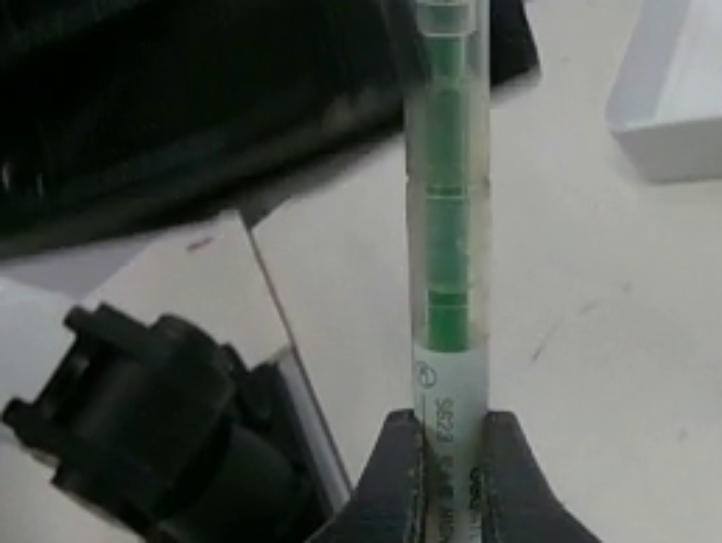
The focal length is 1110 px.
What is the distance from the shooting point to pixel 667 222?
1.749ft

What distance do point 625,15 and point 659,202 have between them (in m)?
0.161

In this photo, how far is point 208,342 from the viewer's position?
0.506 metres

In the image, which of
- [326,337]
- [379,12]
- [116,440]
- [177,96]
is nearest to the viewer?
[379,12]

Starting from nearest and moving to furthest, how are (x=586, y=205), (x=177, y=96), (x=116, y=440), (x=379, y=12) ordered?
(x=379, y=12) → (x=177, y=96) → (x=116, y=440) → (x=586, y=205)

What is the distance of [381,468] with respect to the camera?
12.2 centimetres

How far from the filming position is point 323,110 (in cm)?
12.6

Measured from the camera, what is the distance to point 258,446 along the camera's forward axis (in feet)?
1.759

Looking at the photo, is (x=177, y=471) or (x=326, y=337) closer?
(x=177, y=471)

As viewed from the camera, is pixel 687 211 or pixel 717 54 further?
pixel 717 54

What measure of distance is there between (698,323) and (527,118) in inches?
8.15

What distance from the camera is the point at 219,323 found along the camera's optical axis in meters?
0.700

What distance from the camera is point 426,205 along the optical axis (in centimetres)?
12.4

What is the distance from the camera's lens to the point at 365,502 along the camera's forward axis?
0.358ft

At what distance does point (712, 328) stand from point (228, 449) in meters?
0.227

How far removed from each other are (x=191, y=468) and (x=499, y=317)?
0.568 ft

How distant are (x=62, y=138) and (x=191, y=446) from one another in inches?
13.61

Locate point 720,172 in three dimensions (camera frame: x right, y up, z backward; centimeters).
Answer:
(17.6, 4.8, -52.4)

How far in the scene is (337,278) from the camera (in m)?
0.668

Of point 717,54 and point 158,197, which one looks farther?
point 717,54

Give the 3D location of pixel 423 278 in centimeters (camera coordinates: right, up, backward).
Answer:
(0.7, -0.1, -12.8)

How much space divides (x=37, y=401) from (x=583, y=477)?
0.233 metres

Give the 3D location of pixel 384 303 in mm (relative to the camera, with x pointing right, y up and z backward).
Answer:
(14, -18, -627)
